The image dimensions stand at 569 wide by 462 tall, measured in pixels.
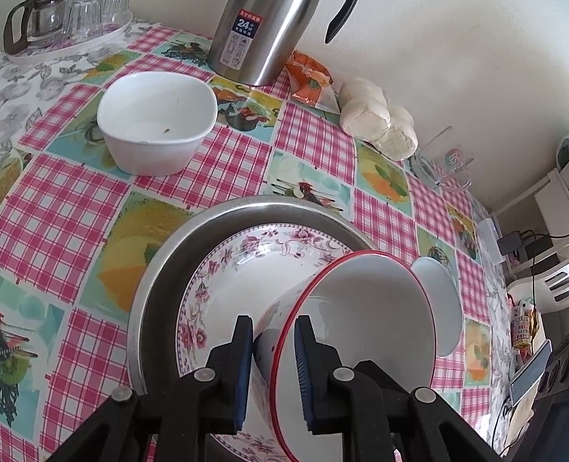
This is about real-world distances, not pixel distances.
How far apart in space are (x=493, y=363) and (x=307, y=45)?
0.723 meters

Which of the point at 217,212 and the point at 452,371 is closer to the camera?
the point at 217,212

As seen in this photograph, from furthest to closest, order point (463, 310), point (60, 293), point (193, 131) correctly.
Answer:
point (463, 310) > point (193, 131) > point (60, 293)

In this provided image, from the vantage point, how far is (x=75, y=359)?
0.137 metres

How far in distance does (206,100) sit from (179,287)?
0.612ft

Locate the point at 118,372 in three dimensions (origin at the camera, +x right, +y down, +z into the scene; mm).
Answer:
(-121, 101, 150)

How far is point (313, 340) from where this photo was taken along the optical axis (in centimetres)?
9.7

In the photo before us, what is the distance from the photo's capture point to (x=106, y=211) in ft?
0.664

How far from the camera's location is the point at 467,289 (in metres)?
0.397

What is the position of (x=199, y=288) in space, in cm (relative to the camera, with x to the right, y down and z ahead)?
(-5.3, 3.5, 15.9)

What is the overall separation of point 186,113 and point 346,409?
0.959ft

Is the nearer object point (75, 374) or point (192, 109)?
point (75, 374)

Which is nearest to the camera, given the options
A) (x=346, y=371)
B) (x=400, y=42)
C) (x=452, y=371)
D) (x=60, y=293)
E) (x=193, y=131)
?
(x=346, y=371)

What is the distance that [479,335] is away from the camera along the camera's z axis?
0.364m

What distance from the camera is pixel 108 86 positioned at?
26.3 centimetres

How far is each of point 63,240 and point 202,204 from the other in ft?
0.448

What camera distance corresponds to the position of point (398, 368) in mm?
144

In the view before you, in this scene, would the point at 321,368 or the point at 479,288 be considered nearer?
the point at 321,368

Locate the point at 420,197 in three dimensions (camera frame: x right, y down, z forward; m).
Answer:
(0.245, -0.064, 0.440)

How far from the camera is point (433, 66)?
425mm

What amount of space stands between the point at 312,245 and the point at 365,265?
8.3cm

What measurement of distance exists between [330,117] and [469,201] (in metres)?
0.423

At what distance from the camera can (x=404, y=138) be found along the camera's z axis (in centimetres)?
40.5
